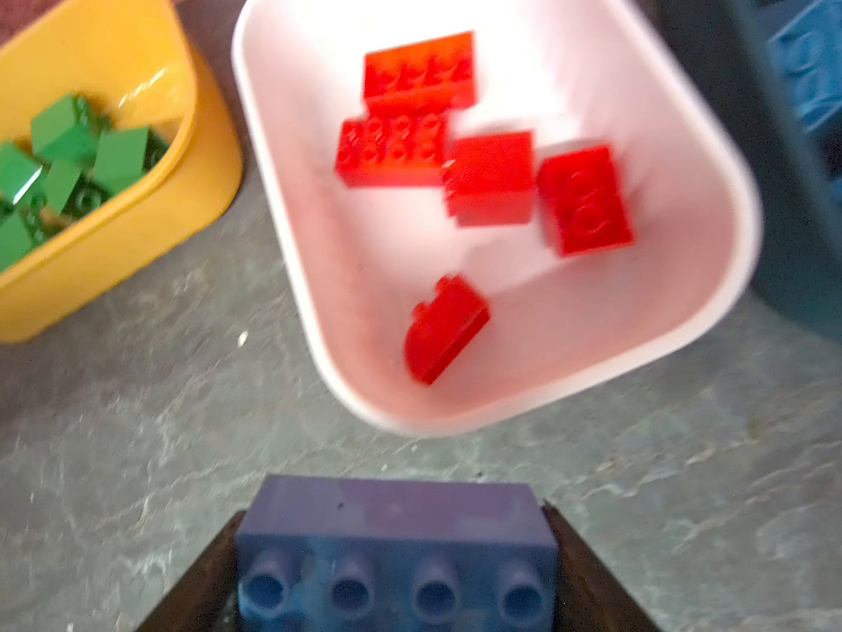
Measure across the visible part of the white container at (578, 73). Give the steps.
True span ≈ 16.8 cm
Edge pixels: (274, 222), (703, 103)
Apparent span = sqrt((703 - 274)^2 + (222 - 103)^2) = 445 px
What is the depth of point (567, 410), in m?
0.192
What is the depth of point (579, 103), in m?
0.206
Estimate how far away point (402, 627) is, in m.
0.075
